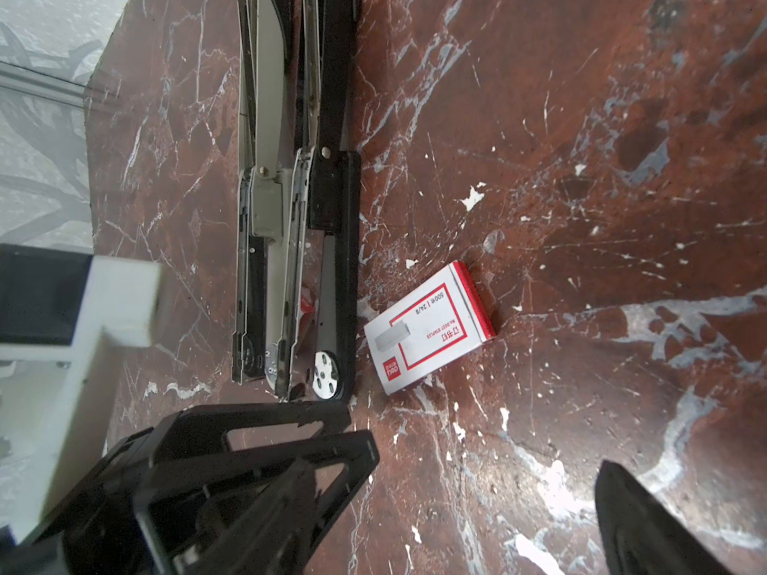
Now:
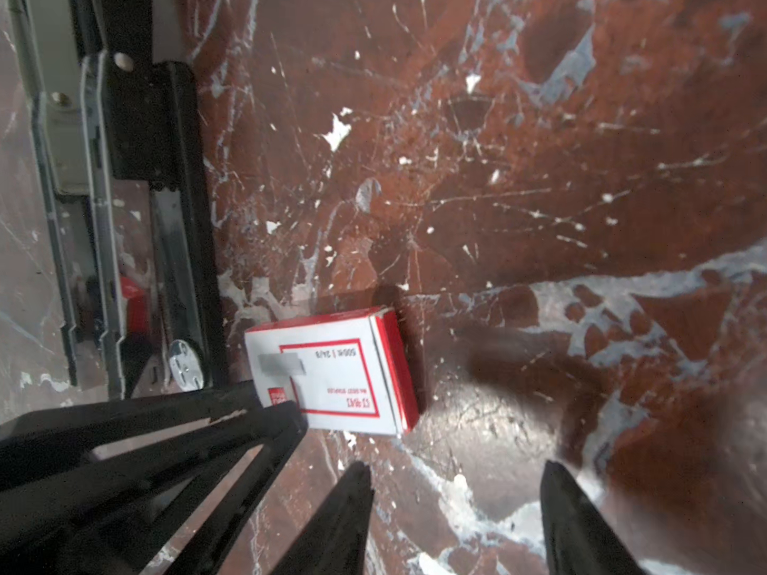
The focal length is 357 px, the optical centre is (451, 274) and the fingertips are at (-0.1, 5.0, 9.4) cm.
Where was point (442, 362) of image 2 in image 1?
[546, 366]
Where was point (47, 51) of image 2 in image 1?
[260, 141]
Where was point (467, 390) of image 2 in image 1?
[567, 388]
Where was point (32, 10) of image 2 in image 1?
[258, 114]
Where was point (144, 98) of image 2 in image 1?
[331, 174]
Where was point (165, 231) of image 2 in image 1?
[322, 266]
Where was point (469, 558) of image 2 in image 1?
[563, 537]
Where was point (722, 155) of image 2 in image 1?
[761, 219]
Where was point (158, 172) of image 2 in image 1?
[332, 224]
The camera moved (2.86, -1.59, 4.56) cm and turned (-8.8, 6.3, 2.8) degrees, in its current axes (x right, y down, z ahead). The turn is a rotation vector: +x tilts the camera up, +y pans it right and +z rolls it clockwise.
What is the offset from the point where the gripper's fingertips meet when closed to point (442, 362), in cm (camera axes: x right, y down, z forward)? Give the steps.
Same point in image 1: (546, 366)
Lens distortion: small
With the camera's turn undone = (546, 366) rotated by (8.8, -6.3, -2.8) degrees = (506, 304)
Disparity in x = 506 - 442 = 64 px
Pixels from centre = 506 - 451 = 55 px
Depth = (focal length * move right - pixels from centre * move ahead) / disparity = (357 * 2.86 - 55 * 4.56) / 64 = (1021.02 - 250.8) / 64 = 770.22 / 64 = 12.0 cm
Right of the camera ≈ -0.3 cm
Down from the camera ≈ 2.8 cm
Offset = (right, down, depth) - fingertips = (-0.3, 2.8, 12.0) - (-0.1, 5.0, 9.4) = (-0.2, -2.2, 2.6) cm
Would closing now pinch that exact spot? no
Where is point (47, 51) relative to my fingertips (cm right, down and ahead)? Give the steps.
Same point in image 1: (260, 141)
Lens distortion: small
With the camera's turn undone = (260, 141) rotated by (8.8, -6.3, -2.8) degrees = (180, 74)
Disparity in x = 180 - 47 = 133 px
Pixels from centre = 180 - 451 = -271 px
Depth = (focal length * move right - pixels from centre * move ahead) / disparity = (357 * 2.86 - (-271) * 4.56) / 133 = (1021.02 - (-1235.76)) / 133 = 2256.78 / 133 = 17.0 cm
Right of the camera ≈ -19.3 cm
Down from the camera ≈ -10.0 cm
Offset = (right, down, depth) - fingertips = (-19.3, -10.0, 17.0) - (-0.1, 5.0, 9.4) = (-19.2, -15.0, 7.6) cm
Would closing now pinch that exact spot? no
